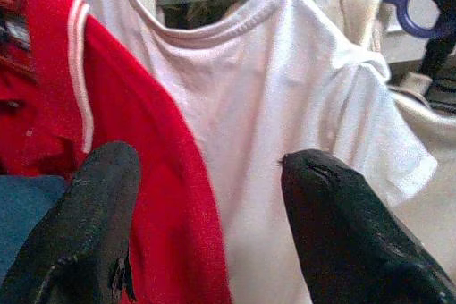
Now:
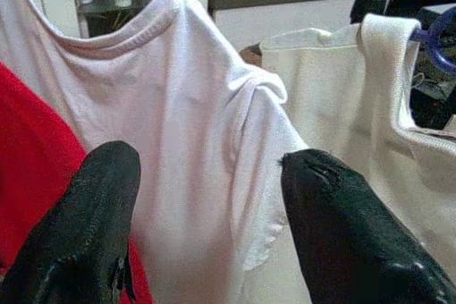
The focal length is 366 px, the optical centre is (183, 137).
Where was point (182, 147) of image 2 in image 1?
[277, 131]
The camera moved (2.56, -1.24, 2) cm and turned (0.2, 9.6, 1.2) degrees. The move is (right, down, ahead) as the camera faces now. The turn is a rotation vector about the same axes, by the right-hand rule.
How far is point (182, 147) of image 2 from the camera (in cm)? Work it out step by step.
Same point in image 1: (277, 131)
Lens distortion: small
Corrected for the turn = (277, 131) rotated by (-0.2, -9.6, -1.2) degrees = (214, 131)
Parallax in x = 214 - 182 = 32 px
Pixels from centre = 214 - 183 = 31 px
Depth = (focal length * move right - pixels from centre * move ahead) / parallax = (366 * 2.56 - 31 * 2) / 32 = (936.96 - 62) / 32 = 874.96 / 32 = 27.3 cm
